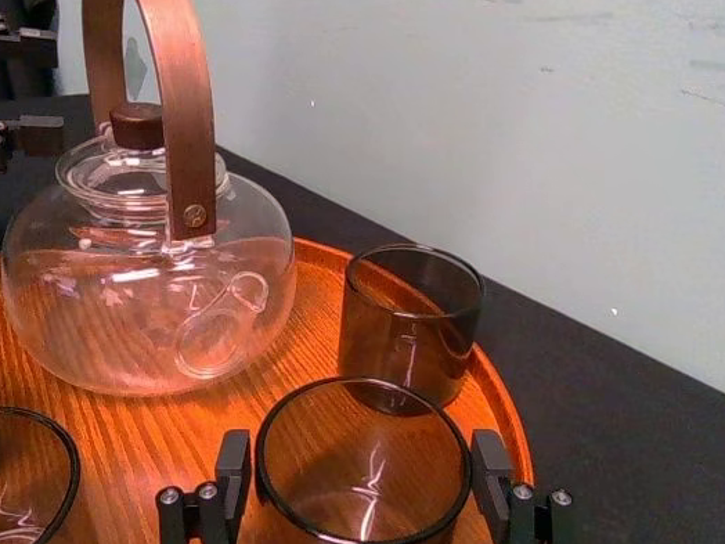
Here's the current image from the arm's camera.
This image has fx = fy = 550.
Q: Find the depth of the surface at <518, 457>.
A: 229 mm
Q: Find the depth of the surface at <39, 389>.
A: 251 mm
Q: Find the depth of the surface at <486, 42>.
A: 359 mm
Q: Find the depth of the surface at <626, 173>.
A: 322 mm
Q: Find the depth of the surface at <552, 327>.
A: 350 mm
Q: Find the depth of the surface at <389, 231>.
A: 449 mm
